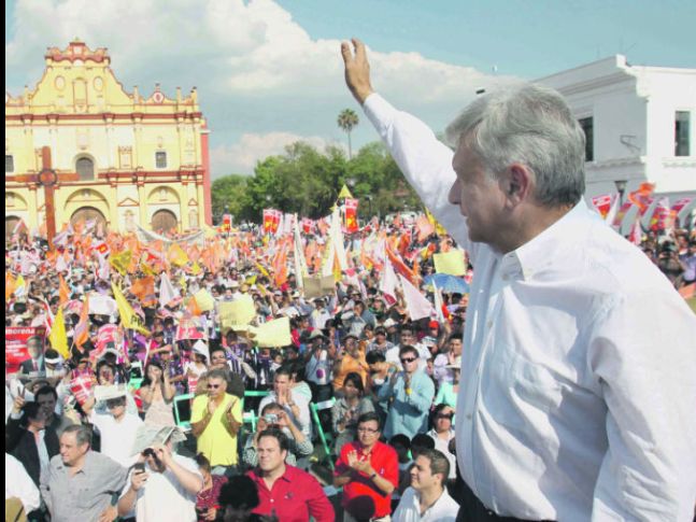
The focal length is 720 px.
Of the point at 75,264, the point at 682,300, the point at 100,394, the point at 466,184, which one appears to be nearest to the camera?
the point at 682,300

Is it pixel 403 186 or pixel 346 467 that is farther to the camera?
pixel 403 186

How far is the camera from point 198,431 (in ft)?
18.6

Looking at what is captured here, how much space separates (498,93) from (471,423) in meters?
0.68

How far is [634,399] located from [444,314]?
804 cm

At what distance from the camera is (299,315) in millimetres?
11271

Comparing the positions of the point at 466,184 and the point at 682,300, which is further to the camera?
the point at 466,184

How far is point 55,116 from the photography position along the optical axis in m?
54.9

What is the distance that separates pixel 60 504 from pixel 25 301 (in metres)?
9.91

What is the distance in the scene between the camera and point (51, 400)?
5.77 meters

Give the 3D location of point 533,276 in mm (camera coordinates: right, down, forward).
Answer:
(359, 29, 1387)

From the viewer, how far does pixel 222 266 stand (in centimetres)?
2204

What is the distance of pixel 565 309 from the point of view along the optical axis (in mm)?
1320

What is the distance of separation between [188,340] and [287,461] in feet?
16.2

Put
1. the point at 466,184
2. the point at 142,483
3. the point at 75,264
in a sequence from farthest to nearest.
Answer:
the point at 75,264 → the point at 142,483 → the point at 466,184

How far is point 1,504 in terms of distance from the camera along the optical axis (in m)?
2.80

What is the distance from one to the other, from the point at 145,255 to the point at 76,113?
132 ft

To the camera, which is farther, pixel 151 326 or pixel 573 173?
pixel 151 326

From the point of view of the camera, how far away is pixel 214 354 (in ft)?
25.0

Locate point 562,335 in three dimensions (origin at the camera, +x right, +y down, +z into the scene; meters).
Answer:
(0.39, 0.14, 1.31)

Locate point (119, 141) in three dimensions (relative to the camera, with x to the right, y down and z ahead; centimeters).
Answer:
(-1804, -944, 5678)

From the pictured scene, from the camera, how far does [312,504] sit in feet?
14.4

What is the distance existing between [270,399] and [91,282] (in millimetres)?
13696
